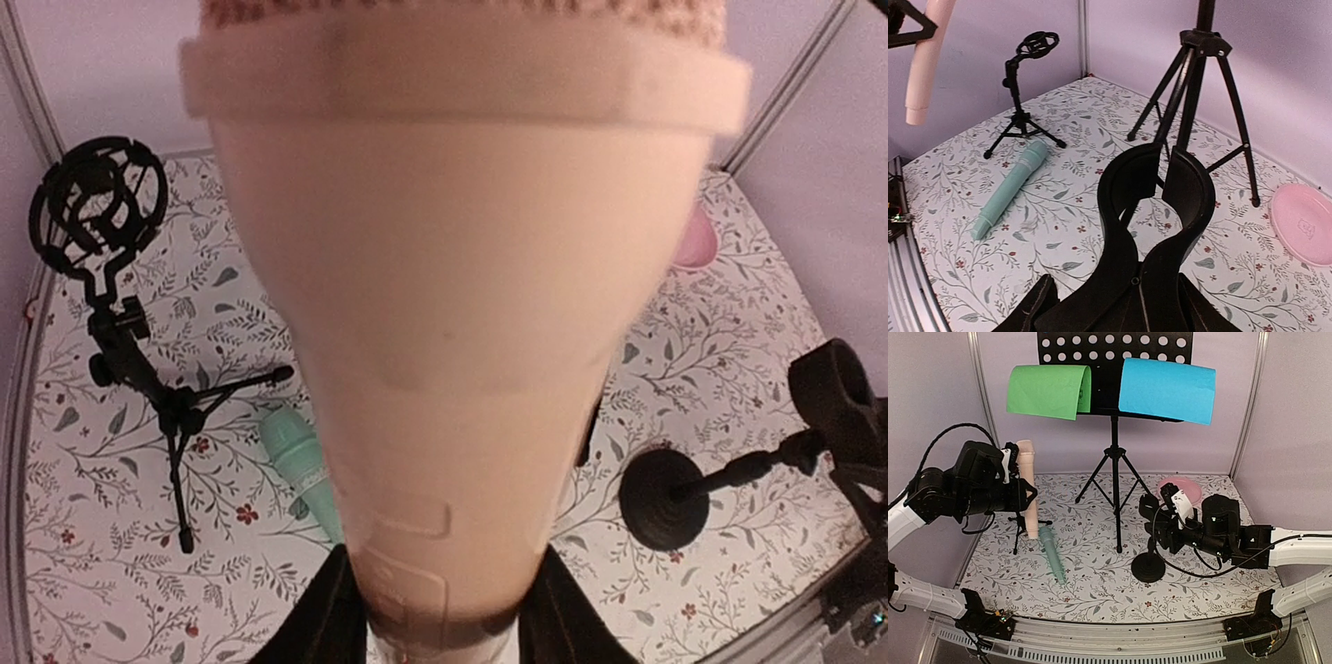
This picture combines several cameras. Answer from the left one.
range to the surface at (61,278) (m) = 0.423
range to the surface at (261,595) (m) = 0.326
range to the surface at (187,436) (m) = 0.359
